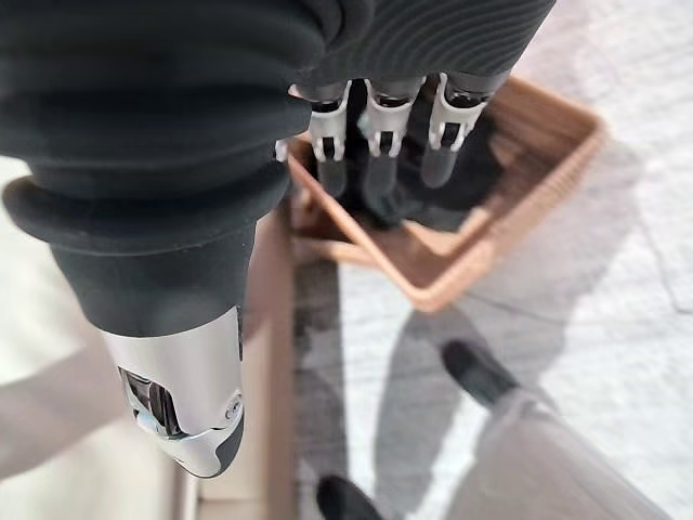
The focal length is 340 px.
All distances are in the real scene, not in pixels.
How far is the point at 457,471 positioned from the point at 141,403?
0.59 meters

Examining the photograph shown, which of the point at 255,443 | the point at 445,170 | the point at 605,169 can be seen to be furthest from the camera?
the point at 605,169

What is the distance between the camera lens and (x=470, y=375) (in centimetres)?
55.8

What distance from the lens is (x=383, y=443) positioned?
0.58 meters

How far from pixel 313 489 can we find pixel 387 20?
0.66 m

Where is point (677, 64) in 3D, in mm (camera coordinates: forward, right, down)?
(620, 650, -398)

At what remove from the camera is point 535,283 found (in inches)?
22.65

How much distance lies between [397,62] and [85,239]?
80mm

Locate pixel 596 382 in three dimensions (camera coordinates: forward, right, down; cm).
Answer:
(51.1, 39.7, 15.9)

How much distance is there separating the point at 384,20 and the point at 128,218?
6.6 cm

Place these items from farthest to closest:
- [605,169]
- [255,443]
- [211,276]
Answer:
[605,169], [255,443], [211,276]

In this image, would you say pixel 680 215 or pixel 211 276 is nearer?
pixel 211 276

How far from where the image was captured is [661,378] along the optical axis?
1.603ft

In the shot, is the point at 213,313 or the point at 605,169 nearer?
the point at 213,313

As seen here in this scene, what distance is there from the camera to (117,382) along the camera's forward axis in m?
0.36

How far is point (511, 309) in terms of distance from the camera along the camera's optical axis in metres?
0.57

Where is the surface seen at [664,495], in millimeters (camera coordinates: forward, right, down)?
(448, 451, 296)

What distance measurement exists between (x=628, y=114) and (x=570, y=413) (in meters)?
0.55

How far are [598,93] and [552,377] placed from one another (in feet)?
1.78

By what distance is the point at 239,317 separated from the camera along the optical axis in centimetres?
7.9

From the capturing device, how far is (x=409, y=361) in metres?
0.60

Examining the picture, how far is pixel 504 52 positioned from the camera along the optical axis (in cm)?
8.1
